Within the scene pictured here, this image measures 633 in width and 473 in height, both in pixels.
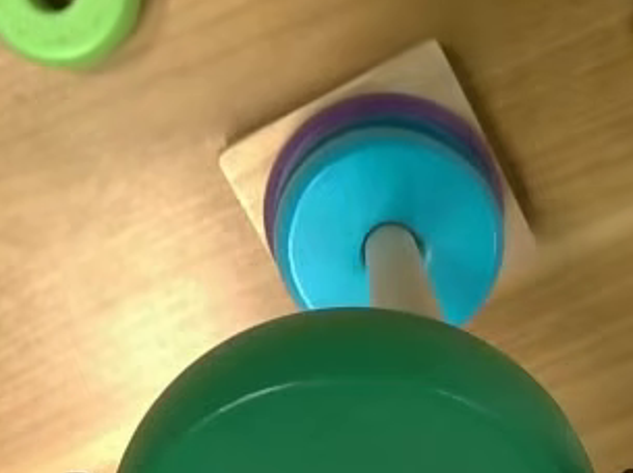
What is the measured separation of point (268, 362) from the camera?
89mm

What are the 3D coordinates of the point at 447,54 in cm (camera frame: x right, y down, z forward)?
(4.6, -6.4, 28.4)

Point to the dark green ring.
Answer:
(358, 440)

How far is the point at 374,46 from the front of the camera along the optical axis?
11.18 inches

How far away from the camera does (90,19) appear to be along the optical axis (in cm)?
26.4

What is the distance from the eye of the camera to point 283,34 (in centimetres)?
28.3

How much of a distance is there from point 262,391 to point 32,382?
0.255 m

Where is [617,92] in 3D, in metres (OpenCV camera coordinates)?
(0.108, -0.052, 0.286)

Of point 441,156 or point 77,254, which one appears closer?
point 441,156

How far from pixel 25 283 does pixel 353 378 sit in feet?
0.812

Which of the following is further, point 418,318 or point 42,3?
point 42,3

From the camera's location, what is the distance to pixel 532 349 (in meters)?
0.309

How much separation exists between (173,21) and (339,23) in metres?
0.058

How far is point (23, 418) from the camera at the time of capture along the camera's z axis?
0.318 m

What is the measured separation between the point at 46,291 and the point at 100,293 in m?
0.020

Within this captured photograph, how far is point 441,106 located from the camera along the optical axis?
262 mm

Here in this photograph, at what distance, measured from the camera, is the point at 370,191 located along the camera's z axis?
0.219 meters

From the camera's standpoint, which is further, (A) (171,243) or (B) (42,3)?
(A) (171,243)
